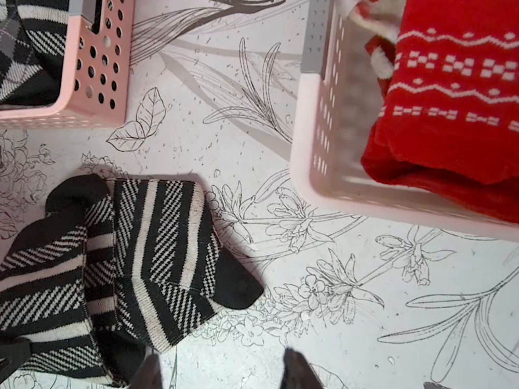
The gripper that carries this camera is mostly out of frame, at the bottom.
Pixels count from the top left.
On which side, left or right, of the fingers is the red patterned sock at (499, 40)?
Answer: The red patterned sock at (499, 40)? right.
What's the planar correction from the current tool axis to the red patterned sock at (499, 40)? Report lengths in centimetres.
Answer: Go 12.9 cm to the right and 6.8 cm up.
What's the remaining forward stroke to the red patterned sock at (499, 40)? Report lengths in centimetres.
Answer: 11.2 cm in the pointing direction.
